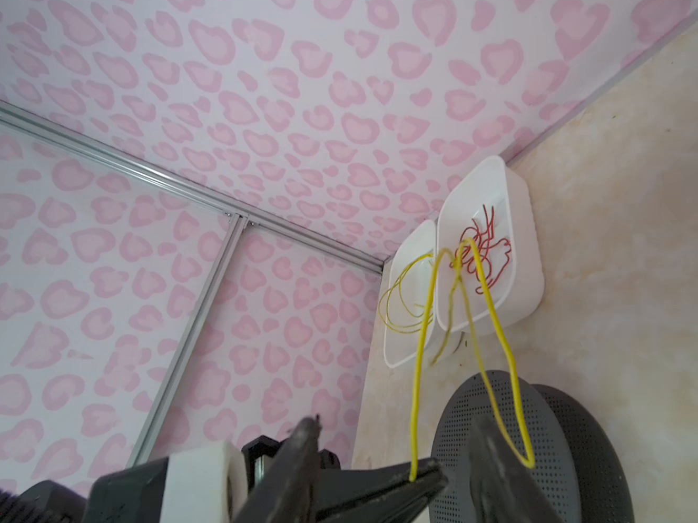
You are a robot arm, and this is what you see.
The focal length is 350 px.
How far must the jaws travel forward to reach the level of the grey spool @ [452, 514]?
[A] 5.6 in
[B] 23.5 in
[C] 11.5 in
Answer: A
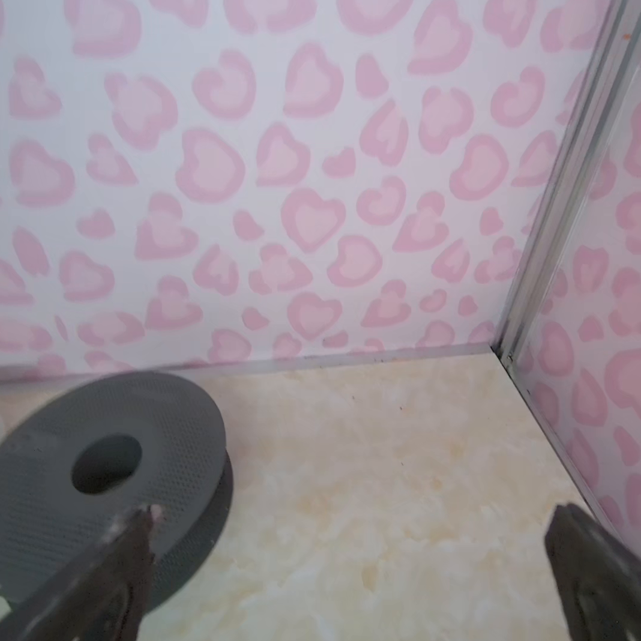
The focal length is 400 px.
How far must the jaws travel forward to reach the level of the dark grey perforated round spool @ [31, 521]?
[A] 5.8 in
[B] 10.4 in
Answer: A
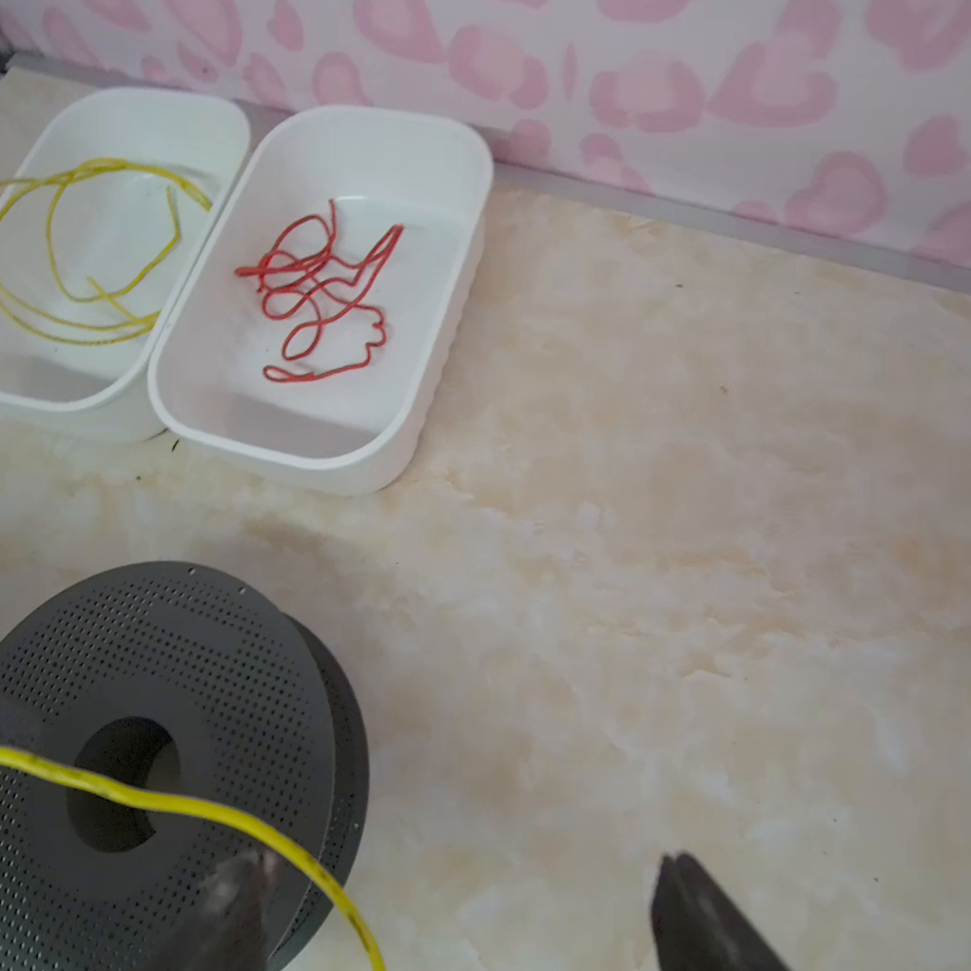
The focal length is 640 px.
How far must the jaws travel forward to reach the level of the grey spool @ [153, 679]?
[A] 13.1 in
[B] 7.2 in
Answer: B
